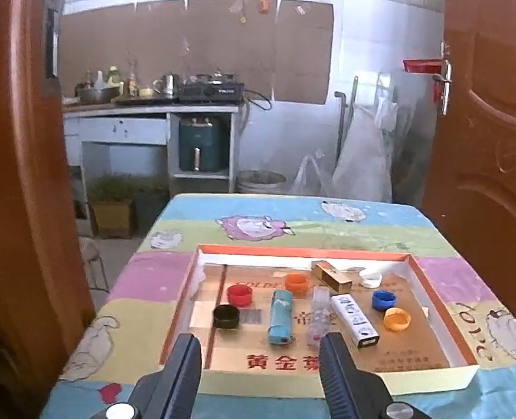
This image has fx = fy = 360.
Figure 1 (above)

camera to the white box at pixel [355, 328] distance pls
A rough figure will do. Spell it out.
Thirty-six centimetres.
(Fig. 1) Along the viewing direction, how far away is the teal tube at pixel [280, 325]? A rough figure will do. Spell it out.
Thirty-six centimetres.
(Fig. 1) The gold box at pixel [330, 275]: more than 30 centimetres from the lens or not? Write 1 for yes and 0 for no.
1
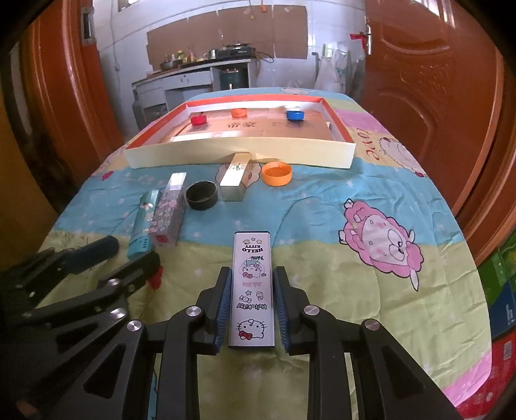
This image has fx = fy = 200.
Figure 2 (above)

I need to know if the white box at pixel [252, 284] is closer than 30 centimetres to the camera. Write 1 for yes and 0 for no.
1
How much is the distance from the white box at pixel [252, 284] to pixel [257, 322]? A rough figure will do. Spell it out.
Two centimetres.
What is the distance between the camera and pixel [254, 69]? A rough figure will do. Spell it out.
One hundred forty-two centimetres.
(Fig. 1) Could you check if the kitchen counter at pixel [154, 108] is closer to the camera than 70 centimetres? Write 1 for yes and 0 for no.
0
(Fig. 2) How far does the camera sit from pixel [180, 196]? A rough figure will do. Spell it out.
Seventeen centimetres.
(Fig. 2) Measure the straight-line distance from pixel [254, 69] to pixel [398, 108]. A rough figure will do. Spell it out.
One hundred forty centimetres.
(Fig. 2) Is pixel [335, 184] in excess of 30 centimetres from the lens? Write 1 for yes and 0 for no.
0
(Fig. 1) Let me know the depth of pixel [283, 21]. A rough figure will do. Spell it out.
Two hundred one centimetres.
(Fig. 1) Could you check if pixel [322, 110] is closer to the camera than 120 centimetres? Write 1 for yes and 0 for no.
0
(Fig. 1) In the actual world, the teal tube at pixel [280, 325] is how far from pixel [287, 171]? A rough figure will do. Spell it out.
One hundred ninety-five centimetres.
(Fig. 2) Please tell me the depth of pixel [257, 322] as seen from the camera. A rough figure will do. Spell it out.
Ten centimetres.
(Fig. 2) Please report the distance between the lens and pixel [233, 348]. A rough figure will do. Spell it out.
Ten centimetres.
